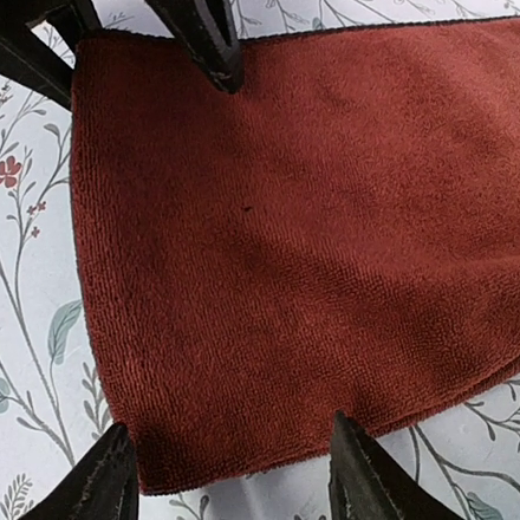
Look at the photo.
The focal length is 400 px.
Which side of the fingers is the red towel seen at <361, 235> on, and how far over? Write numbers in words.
Four centimetres right.

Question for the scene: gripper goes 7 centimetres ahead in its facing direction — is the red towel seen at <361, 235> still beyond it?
No.

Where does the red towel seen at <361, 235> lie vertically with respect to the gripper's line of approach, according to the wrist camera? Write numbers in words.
Three centimetres up.

